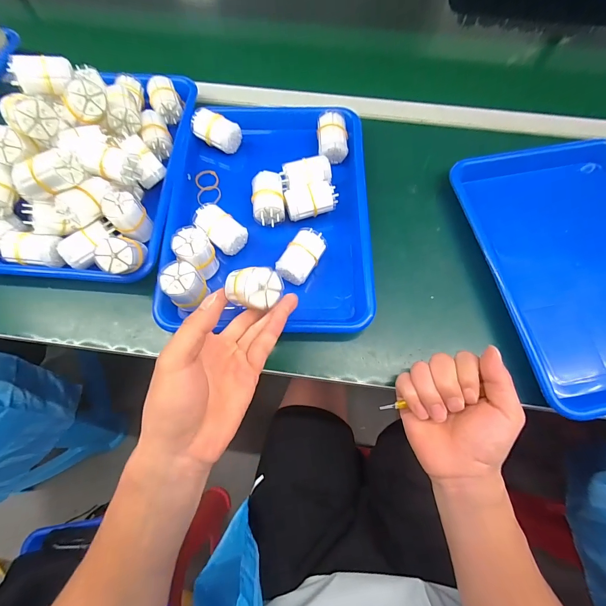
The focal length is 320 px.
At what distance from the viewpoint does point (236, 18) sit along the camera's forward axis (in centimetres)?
171.0

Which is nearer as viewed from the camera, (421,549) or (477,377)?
(477,377)

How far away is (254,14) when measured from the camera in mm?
1699

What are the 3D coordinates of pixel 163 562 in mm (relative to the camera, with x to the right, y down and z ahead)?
(-112, 208, 260)

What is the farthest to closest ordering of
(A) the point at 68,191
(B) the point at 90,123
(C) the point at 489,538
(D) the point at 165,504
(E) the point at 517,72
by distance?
1. (E) the point at 517,72
2. (B) the point at 90,123
3. (A) the point at 68,191
4. (C) the point at 489,538
5. (D) the point at 165,504

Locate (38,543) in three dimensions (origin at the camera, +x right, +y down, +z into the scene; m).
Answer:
(-0.466, 0.424, 0.571)

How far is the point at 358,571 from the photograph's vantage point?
0.392 m

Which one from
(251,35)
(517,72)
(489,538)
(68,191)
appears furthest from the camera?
(251,35)

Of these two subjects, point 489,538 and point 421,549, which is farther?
point 421,549

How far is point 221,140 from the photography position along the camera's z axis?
0.443m

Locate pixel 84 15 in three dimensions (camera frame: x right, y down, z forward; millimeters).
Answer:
(-985, -1295, 1464)

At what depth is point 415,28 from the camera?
1455 mm

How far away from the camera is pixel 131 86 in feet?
1.534

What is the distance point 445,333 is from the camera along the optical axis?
0.382m

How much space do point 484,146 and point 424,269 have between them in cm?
25.1

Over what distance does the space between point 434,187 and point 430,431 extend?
321 millimetres

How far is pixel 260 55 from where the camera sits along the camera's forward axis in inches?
69.79

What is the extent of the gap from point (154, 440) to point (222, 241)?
22.8 centimetres

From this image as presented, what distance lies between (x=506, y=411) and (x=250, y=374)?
221 mm

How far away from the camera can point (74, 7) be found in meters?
1.432

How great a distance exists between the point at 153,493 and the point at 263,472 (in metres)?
0.292

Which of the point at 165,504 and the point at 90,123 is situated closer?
the point at 165,504

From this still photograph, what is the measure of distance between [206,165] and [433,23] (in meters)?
1.506
